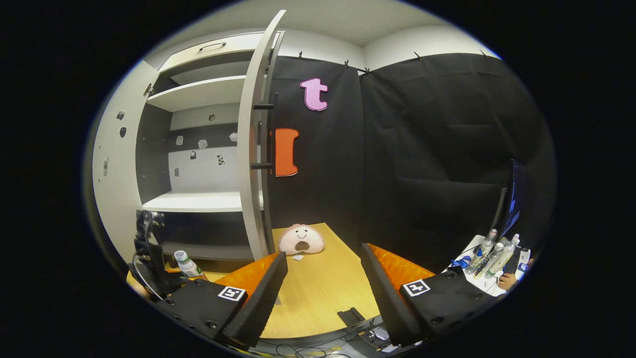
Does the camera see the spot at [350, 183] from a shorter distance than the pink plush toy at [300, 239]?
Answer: no
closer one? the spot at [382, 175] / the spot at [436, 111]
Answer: spot at [436, 111]
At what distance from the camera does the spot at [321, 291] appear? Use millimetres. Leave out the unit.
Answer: 486
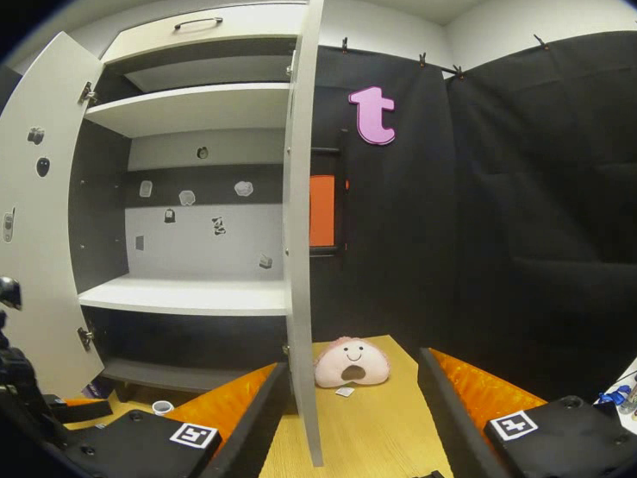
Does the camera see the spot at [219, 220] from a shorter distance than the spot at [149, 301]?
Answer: no
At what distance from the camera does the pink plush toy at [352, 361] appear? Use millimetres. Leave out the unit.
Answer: 699
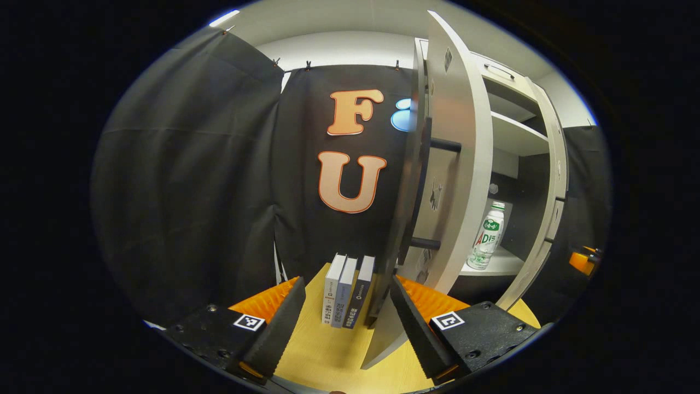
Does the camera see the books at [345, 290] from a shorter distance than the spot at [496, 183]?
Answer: yes
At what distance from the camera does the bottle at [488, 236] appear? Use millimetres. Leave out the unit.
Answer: 319
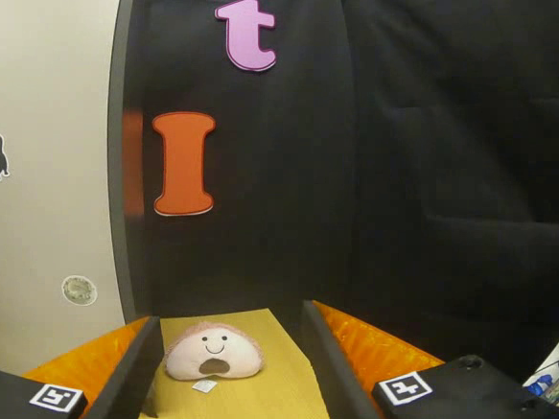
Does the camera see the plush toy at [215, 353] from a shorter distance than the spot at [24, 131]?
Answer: no
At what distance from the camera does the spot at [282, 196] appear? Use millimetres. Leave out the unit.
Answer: 980
